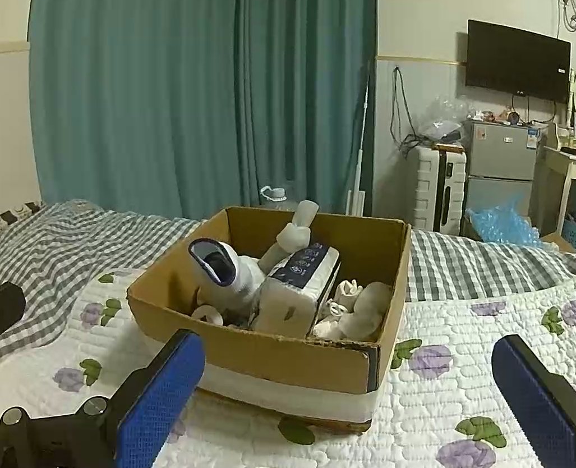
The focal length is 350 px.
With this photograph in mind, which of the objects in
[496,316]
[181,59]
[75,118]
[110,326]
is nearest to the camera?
[496,316]

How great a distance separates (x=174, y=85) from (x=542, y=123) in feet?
7.102

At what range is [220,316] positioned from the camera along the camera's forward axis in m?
0.329

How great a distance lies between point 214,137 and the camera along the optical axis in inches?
78.22

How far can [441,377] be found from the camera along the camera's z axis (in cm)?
29.5

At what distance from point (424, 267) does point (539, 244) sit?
47.76 inches

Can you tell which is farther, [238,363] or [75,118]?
[75,118]

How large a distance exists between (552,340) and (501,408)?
114 millimetres

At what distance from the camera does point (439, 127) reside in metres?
1.644

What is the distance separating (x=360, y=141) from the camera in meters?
2.120

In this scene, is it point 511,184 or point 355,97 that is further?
point 355,97

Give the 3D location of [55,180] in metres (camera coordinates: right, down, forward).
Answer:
(-0.785, -0.170, 0.955)

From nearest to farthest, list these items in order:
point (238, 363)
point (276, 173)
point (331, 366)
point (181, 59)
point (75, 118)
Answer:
point (331, 366)
point (238, 363)
point (75, 118)
point (181, 59)
point (276, 173)

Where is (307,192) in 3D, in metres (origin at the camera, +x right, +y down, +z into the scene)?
(0.131, -0.280, 2.348)

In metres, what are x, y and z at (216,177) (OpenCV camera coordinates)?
(-0.440, -0.338, 2.068)

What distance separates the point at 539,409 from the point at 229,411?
286 mm

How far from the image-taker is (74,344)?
1.230ft

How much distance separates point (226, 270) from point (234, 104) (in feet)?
6.859

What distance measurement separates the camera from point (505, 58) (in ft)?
5.199

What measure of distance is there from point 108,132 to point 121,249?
2.712ft

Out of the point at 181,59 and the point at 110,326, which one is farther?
the point at 181,59

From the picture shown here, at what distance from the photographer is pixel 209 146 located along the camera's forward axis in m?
1.937

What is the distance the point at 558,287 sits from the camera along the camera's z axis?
0.344 metres
